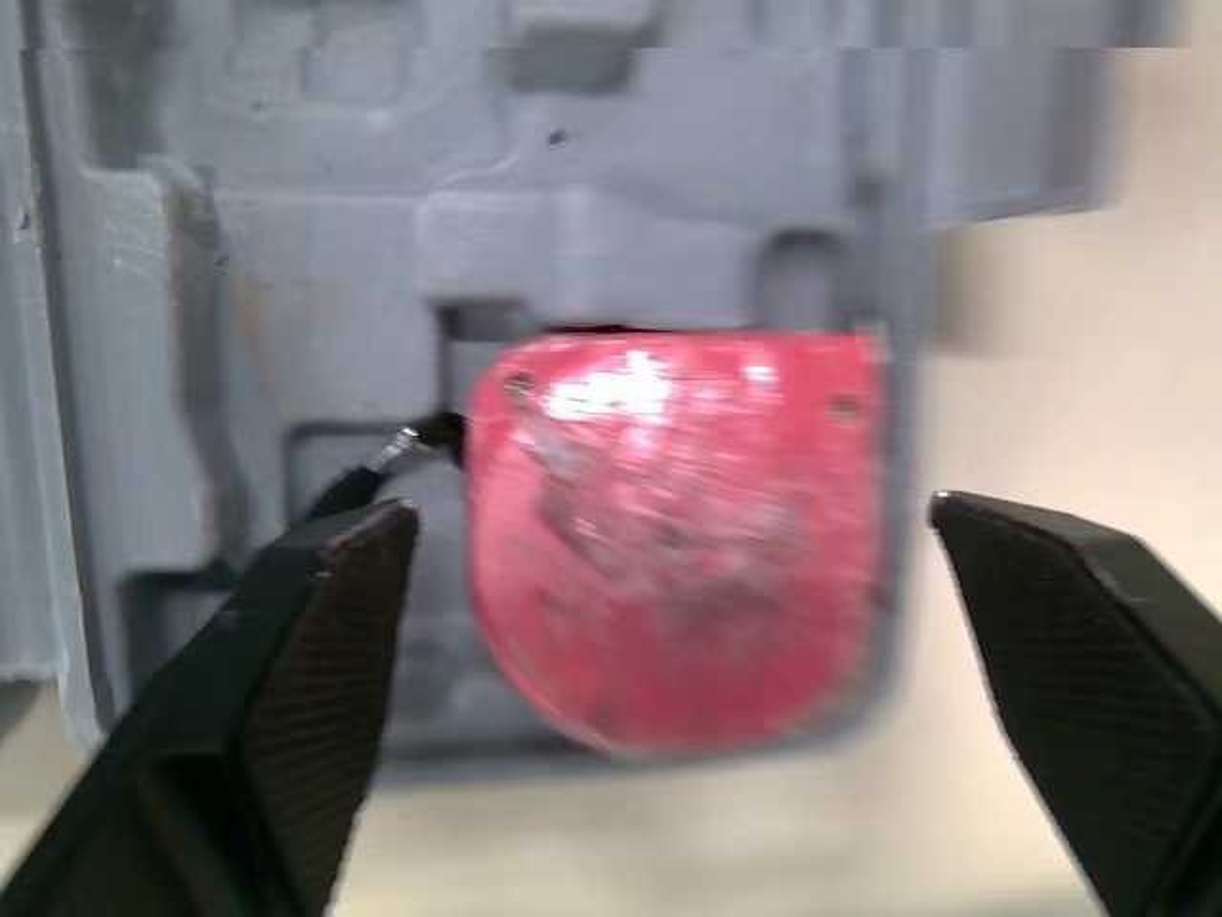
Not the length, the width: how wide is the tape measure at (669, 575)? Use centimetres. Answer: About 5.8 centimetres.
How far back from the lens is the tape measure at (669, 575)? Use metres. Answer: About 0.100 metres.
